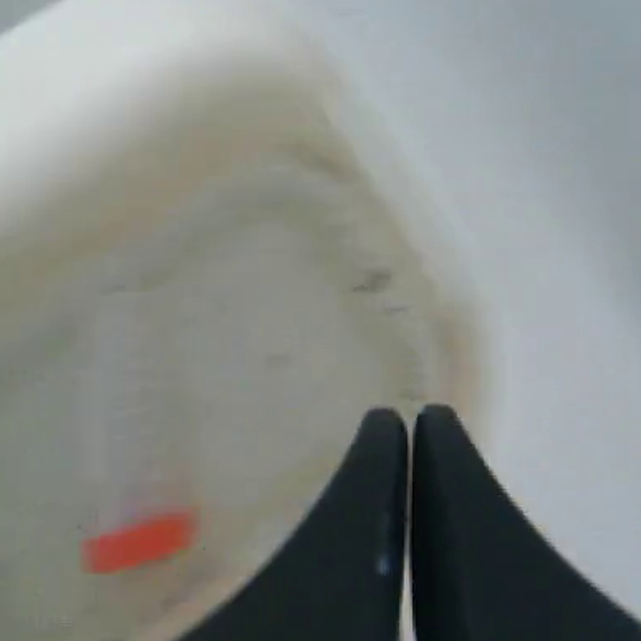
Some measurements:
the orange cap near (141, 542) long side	45mm
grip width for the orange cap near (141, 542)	15mm
